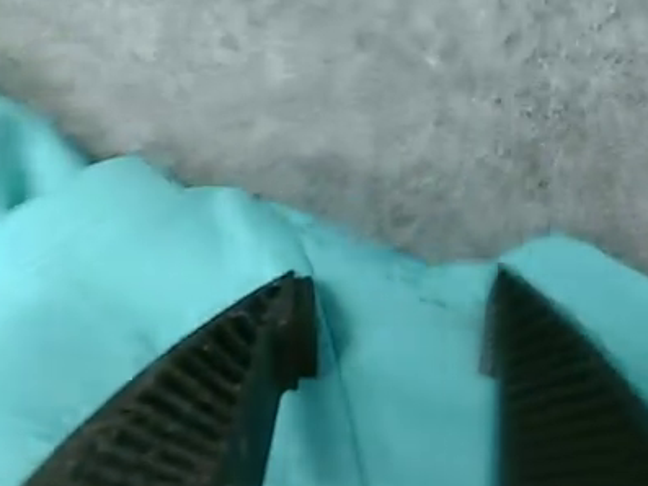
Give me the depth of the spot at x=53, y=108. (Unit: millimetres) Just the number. 157
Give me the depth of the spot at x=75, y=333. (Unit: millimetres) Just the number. 143
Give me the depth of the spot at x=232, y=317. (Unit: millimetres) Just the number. 118
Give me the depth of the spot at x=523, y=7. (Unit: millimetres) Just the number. 139
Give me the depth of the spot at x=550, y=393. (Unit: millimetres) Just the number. 100
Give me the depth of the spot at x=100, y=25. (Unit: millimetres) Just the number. 151
